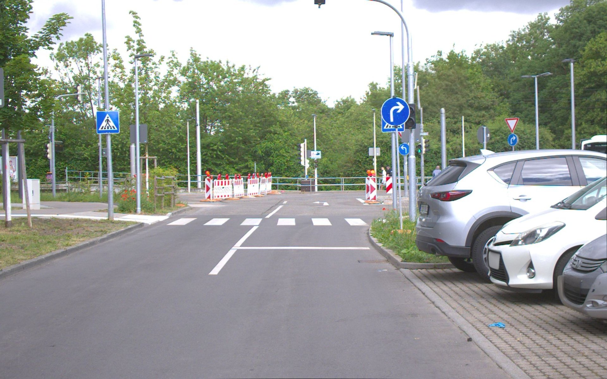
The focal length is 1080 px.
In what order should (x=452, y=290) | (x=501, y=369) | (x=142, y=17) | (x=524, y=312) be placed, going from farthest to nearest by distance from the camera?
(x=142, y=17), (x=452, y=290), (x=524, y=312), (x=501, y=369)

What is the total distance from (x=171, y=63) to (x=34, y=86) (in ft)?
56.3

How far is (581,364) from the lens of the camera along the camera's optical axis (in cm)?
821

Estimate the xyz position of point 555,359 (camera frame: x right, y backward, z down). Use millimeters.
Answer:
(1995, -8503, 1360)

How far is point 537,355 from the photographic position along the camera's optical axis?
28.5 feet

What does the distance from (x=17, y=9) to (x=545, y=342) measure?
16.7 metres

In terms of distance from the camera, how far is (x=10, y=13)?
77.1ft

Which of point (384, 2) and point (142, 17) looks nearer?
point (384, 2)

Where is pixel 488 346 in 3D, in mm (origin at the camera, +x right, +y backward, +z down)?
(1577, -9142, 1350)

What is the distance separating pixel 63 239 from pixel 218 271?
6321mm

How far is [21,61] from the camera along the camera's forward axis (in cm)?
2344

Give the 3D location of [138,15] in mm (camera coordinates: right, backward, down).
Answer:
(-5954, -39533, -6188)

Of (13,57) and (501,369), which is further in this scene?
(13,57)

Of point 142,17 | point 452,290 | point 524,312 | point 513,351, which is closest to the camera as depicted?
point 513,351

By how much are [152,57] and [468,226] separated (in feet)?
91.1

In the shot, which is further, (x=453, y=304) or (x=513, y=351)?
(x=453, y=304)

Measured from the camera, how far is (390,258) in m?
19.0

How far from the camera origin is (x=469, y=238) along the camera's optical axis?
13585 millimetres

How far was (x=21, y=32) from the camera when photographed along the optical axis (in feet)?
75.9

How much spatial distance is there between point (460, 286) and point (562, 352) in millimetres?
5193

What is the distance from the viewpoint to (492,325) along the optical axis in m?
10.4

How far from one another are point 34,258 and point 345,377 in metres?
10.3

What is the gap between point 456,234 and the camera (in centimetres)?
1373
